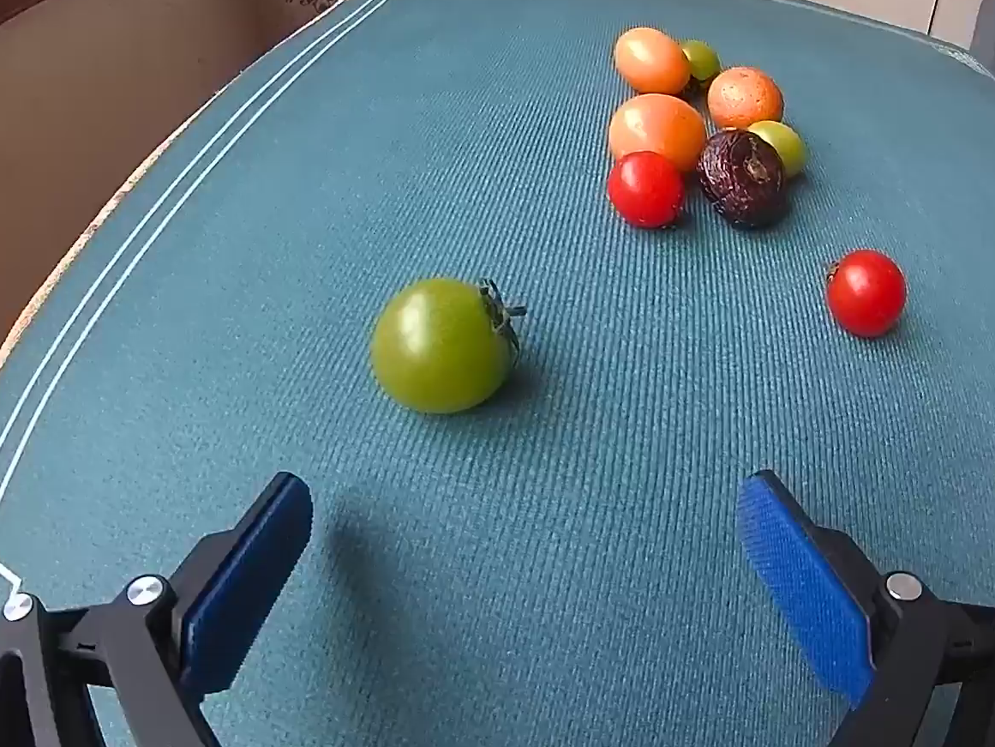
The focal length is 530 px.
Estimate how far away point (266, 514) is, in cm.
8.9
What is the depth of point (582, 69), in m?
0.278
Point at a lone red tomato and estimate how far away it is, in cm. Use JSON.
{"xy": [866, 293], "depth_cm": 14.2}
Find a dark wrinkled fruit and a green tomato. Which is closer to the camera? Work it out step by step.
Dark wrinkled fruit: pixel (742, 177), depth ≈ 17.5 cm
Green tomato: pixel (440, 345), depth ≈ 11.3 cm
Depths: 11.3 < 17.5
Closer to the camera: green tomato
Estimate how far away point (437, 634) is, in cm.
10.0
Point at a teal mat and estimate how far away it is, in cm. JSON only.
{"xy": [527, 454], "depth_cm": 13.0}
